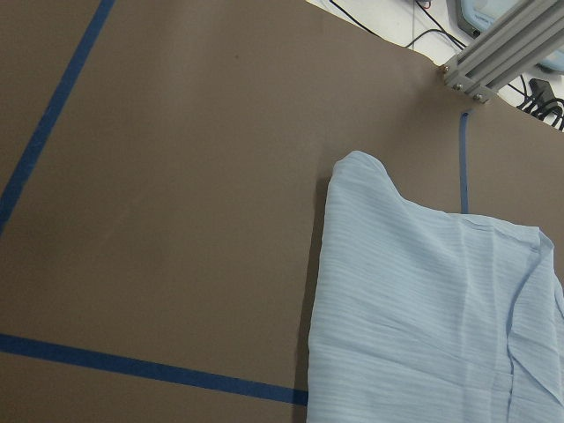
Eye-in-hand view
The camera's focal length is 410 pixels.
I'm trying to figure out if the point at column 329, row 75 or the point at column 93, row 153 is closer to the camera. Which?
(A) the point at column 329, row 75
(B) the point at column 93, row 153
(B) the point at column 93, row 153
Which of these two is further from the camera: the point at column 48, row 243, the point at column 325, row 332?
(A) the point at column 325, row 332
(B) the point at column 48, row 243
(A) the point at column 325, row 332
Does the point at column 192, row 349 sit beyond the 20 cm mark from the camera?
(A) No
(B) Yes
(B) Yes
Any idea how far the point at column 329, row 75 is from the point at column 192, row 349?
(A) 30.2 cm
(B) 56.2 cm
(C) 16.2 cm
(A) 30.2 cm
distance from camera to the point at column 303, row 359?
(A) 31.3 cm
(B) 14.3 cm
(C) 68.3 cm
(A) 31.3 cm
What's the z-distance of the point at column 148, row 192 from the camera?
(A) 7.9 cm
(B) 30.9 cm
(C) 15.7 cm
(B) 30.9 cm
